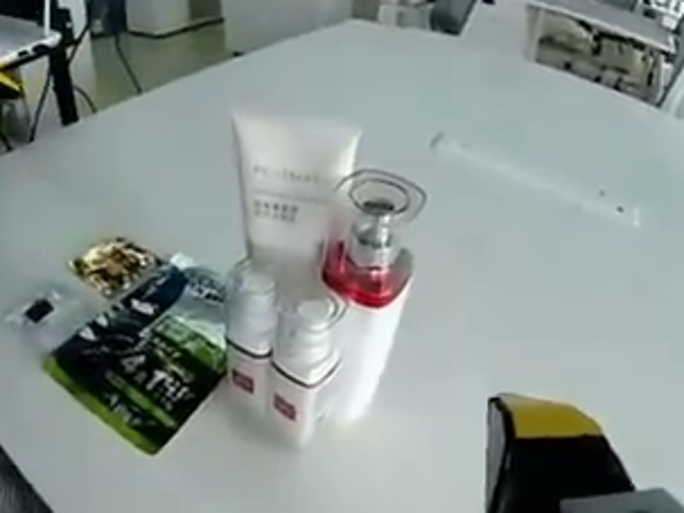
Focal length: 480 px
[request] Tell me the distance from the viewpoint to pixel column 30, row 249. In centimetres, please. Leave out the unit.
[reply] 37.7
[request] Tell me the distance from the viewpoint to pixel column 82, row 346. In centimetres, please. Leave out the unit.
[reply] 30.5
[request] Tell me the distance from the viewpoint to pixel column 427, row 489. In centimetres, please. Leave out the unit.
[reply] 26.5
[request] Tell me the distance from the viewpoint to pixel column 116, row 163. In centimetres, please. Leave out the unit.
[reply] 50.5
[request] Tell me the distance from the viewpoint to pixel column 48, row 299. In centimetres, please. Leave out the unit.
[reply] 33.5
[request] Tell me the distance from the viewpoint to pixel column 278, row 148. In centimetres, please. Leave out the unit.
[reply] 21.1
